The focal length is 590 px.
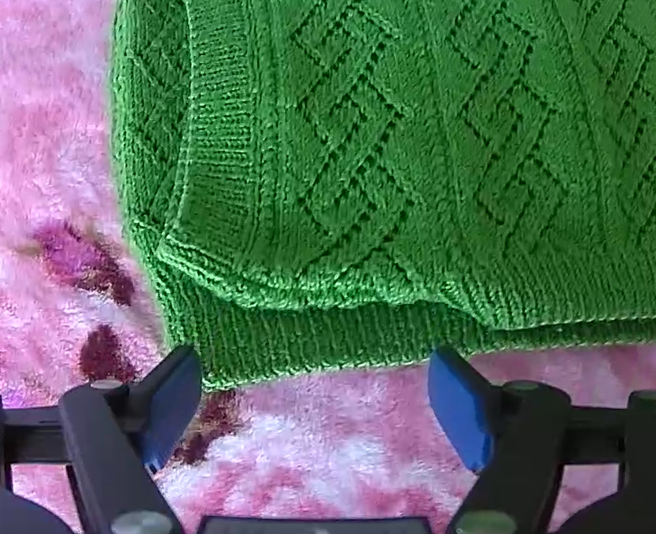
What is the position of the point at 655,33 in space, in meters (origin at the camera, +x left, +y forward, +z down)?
(-0.156, 0.230, -0.107)

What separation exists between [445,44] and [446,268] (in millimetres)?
94

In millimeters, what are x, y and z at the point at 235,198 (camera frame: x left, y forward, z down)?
(35, 219, -26)

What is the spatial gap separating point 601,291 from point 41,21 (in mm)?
303

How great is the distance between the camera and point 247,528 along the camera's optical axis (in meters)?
0.06

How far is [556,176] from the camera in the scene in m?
0.22

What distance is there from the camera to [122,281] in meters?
0.25

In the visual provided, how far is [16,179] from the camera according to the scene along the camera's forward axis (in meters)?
0.26

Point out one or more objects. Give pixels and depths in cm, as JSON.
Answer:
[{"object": "folded sweater", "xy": [449, 109], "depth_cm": 22.3}]

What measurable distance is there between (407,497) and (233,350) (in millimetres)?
94

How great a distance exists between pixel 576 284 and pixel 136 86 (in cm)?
20.0

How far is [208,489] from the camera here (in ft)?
0.76

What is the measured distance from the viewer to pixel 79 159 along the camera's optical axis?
0.839 feet

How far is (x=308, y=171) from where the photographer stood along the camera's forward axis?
0.22 metres

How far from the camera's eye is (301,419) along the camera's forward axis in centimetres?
23.8
